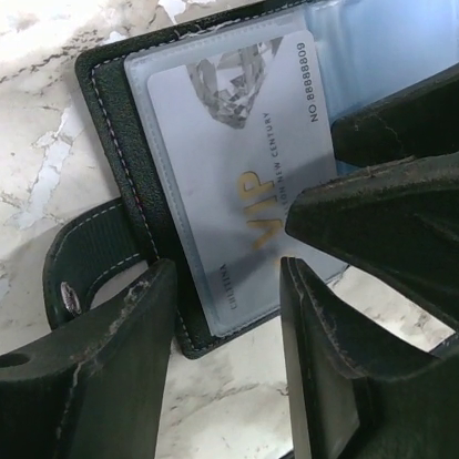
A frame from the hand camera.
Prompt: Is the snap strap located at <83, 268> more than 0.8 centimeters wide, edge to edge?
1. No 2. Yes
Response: 2

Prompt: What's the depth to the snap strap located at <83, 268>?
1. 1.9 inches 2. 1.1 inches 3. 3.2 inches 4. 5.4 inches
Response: 4

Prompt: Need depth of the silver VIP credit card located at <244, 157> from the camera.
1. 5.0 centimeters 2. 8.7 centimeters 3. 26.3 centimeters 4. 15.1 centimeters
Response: 4

